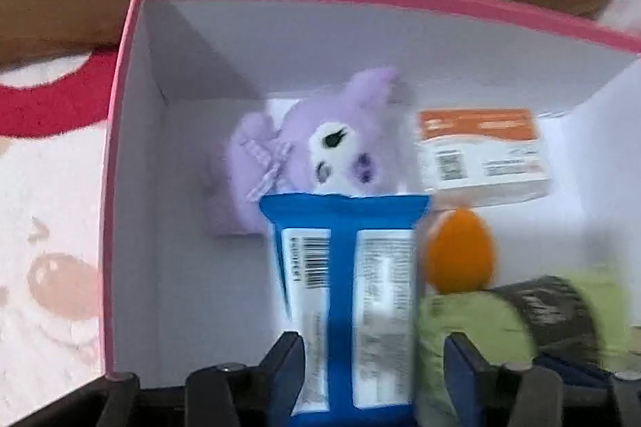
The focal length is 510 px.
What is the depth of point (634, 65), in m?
0.28
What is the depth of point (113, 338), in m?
0.15
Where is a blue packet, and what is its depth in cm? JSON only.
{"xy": [347, 255], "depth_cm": 24.2}
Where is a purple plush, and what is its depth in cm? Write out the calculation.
Position in the image: (328, 144)
Endpoints: (207, 186), (384, 128)
Apparent size = sqrt((384 - 207)^2 + (186 - 128)^2) = 186 px
Physical size: about 9.7 cm
Depth = focal length * physical size / apparent size = 510 * 9.7 / 186 = 26.6 cm
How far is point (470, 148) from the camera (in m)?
0.29
